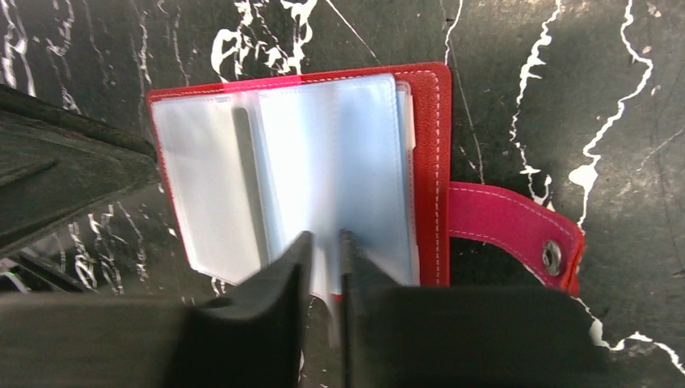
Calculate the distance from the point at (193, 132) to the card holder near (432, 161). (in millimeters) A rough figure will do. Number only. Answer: 115
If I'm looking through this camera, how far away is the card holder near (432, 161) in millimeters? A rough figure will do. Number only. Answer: 123
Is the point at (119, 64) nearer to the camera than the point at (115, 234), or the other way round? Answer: point at (119, 64)
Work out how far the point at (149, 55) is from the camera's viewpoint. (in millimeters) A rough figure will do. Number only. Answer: 180
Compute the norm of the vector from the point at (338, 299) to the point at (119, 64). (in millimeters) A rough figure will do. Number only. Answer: 175
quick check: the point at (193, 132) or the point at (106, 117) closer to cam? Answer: point at (193, 132)
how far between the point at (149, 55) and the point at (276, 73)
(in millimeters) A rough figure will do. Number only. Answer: 83
